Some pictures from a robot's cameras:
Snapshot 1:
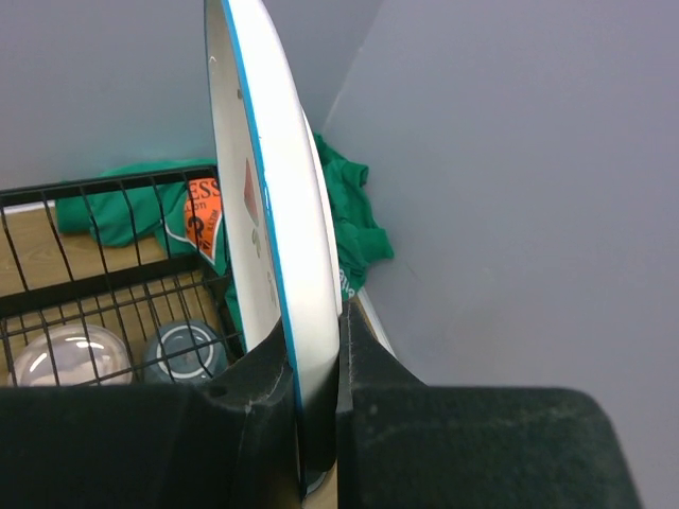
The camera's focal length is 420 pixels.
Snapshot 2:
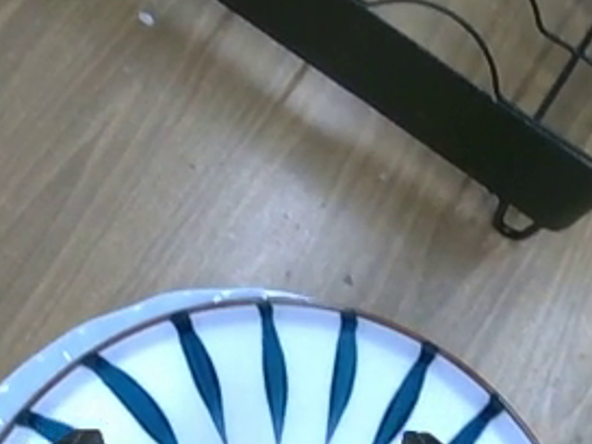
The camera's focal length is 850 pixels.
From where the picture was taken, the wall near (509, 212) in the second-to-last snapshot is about 16.2 inches away.
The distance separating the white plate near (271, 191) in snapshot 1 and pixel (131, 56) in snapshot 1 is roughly 15.9 inches.
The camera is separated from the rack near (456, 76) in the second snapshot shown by 11.0 inches.
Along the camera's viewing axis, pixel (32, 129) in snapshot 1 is 16.6 inches out.
